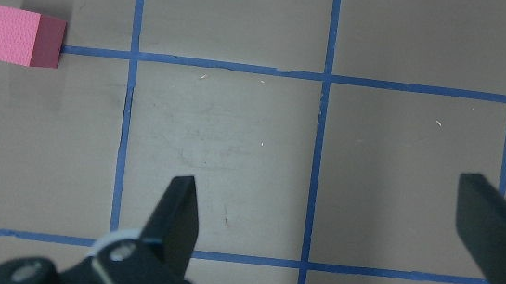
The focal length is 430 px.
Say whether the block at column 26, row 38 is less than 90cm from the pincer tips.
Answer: yes
